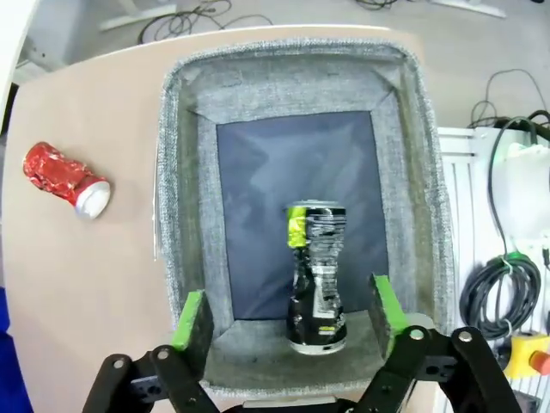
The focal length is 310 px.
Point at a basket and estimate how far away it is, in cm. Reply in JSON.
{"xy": [176, 172], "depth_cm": 24.8}
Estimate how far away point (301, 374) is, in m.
0.249
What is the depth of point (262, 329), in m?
0.292
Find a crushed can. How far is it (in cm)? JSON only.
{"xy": [317, 288], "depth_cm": 25.3}
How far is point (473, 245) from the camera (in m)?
0.430
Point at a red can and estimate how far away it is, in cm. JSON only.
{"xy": [65, 178], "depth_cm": 29.2}
